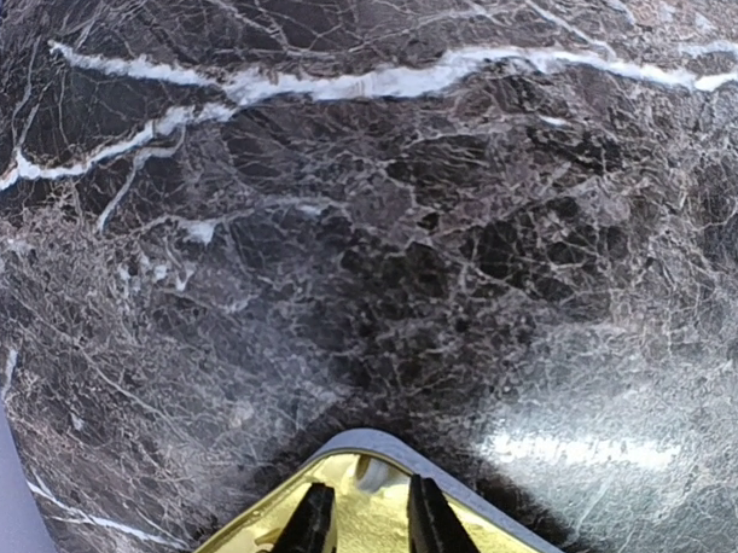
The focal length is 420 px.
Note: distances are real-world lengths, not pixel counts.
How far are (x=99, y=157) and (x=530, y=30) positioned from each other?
5.02 inches

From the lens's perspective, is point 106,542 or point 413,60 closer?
point 413,60

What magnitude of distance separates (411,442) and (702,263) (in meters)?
0.095

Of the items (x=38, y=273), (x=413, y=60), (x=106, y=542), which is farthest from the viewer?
(x=106, y=542)

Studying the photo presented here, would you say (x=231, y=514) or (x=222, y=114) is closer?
(x=222, y=114)

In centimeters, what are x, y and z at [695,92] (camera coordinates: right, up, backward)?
(8.5, 4.8, -7.8)

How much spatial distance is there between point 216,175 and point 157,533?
15.1cm

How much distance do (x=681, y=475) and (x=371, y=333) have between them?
0.375 ft

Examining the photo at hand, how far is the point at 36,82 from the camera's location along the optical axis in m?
0.106

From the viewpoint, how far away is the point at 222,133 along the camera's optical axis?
0.327 ft

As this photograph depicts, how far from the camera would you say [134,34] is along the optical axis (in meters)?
0.097

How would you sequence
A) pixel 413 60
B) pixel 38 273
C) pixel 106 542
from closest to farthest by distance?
pixel 413 60
pixel 38 273
pixel 106 542

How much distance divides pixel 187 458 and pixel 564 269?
5.17 inches

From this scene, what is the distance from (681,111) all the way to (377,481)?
0.427ft

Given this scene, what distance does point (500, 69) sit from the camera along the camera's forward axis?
0.086 metres

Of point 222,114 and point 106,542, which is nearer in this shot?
point 222,114

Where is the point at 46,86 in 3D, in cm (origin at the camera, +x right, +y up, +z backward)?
(-11.5, 6.8, -10.6)

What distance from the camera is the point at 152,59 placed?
9.8cm

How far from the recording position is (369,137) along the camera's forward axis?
9.5cm

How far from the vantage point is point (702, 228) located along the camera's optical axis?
0.085m

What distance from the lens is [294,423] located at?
0.373 ft

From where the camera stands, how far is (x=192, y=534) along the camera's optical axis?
0.135 m

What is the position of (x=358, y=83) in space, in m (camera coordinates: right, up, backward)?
(-0.002, 0.046, -0.092)
